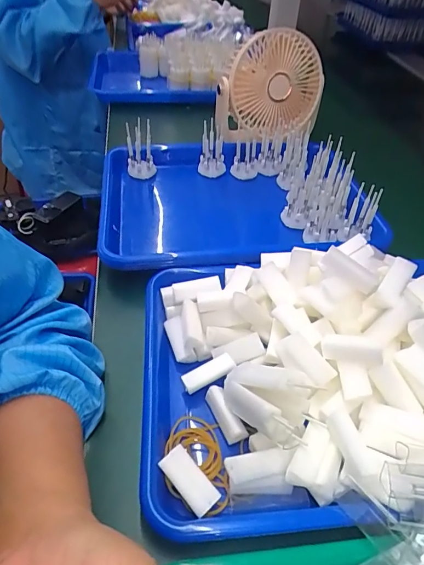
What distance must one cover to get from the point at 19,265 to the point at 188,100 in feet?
1.799

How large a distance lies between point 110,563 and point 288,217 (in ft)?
1.346

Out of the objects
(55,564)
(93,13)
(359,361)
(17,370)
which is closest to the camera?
(55,564)

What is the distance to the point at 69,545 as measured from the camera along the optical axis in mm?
195

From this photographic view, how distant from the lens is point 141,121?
1.763ft

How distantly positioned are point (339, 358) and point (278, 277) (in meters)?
0.096

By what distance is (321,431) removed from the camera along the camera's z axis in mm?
300

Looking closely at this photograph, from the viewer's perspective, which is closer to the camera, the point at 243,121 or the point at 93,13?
the point at 243,121

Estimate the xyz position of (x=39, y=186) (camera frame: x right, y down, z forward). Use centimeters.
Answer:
(-48.7, -27.2, 116.6)

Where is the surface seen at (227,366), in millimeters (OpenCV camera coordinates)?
(13, 70, 345)

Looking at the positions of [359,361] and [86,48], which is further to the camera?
[86,48]

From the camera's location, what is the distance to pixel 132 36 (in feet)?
3.196

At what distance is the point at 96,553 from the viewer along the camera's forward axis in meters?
0.192

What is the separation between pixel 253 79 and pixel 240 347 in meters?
0.421

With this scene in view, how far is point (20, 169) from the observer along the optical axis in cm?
116.2

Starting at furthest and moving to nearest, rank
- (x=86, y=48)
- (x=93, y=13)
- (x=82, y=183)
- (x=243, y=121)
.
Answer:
(x=82, y=183) > (x=86, y=48) > (x=93, y=13) > (x=243, y=121)

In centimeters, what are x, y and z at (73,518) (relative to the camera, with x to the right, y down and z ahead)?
(-7.1, 12.1, 21.1)

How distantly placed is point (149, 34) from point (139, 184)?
1.543 feet

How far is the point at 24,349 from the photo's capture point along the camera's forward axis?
297mm

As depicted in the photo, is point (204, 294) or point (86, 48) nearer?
point (204, 294)

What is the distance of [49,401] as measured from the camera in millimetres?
288

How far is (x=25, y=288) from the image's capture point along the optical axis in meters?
0.336

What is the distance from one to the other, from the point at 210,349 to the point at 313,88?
0.449 m
